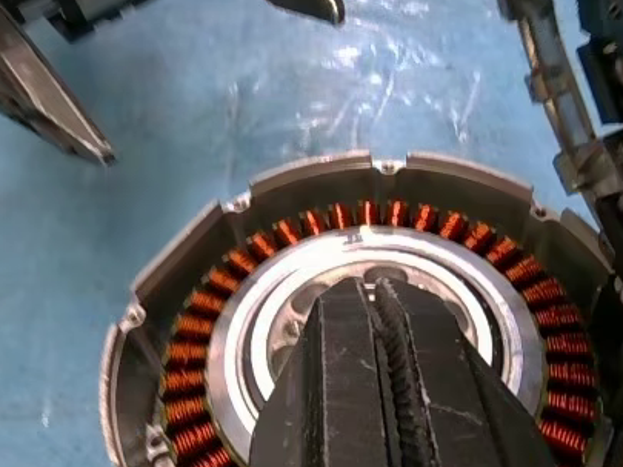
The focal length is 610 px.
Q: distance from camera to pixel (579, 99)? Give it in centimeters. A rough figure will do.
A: It's about 10 centimeters away.
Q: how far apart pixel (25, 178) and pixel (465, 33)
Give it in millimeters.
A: roughly 172 millimeters
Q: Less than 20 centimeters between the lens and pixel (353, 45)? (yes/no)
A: no
